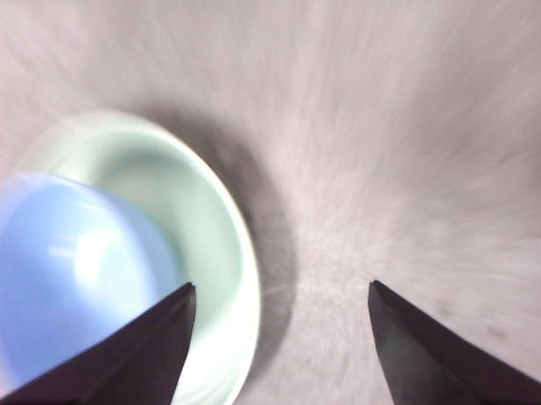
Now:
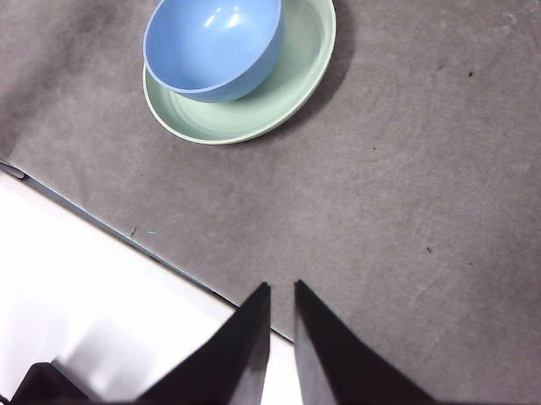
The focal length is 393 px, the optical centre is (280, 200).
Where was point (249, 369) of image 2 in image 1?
on the gripper
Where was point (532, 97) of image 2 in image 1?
out of view
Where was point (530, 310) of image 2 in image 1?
out of view
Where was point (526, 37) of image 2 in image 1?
out of view
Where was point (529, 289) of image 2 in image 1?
out of view
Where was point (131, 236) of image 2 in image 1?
out of view
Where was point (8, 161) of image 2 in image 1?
out of view
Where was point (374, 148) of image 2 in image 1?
out of view
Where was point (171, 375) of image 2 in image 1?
on the gripper
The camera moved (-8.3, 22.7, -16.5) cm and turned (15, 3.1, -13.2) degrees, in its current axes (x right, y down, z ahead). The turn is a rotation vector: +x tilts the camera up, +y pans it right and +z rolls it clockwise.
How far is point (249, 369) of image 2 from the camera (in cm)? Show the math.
Match in image 1: it moves with the camera, so can't triangulate
Estimated depth ~ 8.4 cm
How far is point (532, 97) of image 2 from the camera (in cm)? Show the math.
Match in image 1: out of view, so can't triangulate
Estimated depth ~ 30.0 cm
